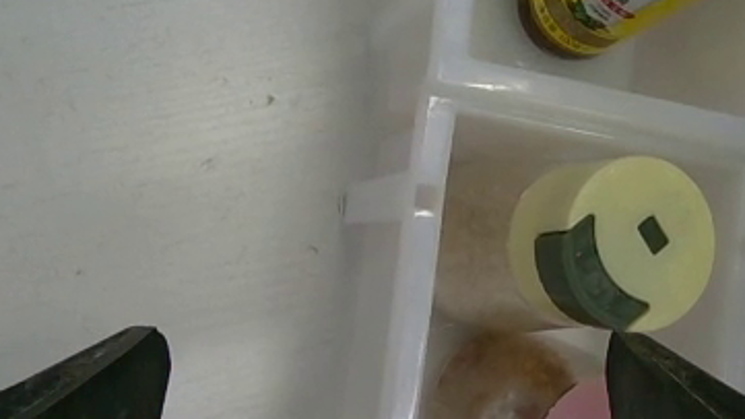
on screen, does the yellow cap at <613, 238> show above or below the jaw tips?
Above.

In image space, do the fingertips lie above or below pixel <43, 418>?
Above.

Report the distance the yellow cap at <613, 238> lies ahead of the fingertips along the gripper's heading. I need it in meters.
0.055 m.

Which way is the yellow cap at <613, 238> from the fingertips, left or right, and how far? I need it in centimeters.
5.7 cm to the right.

